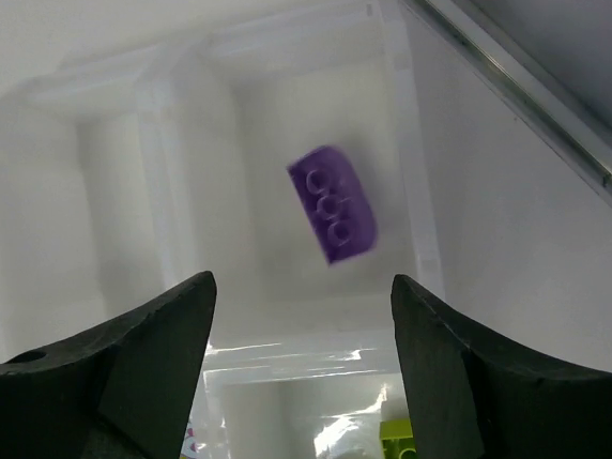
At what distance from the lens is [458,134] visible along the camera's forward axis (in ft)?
0.801

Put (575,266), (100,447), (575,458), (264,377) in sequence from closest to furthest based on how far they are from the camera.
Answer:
(575,458)
(100,447)
(264,377)
(575,266)

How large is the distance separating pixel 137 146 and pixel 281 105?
0.105m

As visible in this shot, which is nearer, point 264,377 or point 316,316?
point 264,377

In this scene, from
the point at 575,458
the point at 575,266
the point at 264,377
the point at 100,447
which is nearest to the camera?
the point at 575,458

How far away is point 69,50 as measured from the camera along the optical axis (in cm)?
29.5

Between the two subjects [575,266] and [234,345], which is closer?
[234,345]

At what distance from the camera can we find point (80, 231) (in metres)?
0.293

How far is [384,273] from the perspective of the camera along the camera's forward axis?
0.257 metres

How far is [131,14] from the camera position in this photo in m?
0.283

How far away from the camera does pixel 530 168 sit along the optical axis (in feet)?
0.778

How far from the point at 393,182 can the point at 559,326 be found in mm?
128

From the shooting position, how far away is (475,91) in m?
0.241

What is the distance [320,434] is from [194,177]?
0.184 meters

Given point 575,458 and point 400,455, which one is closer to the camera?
point 575,458

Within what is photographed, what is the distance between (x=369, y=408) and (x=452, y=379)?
20.1 cm

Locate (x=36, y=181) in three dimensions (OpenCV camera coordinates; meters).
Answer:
(-0.167, -0.030, 0.262)

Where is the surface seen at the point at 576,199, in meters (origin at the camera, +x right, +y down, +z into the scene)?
(0.153, -0.017, 0.233)

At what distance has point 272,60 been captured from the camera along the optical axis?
24.1 cm

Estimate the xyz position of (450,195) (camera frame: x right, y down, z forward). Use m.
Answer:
(0.086, -0.020, 0.247)

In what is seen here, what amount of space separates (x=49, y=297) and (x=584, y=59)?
1.076 ft

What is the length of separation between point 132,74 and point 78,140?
8.3cm

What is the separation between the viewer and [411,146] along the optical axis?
0.584 feet
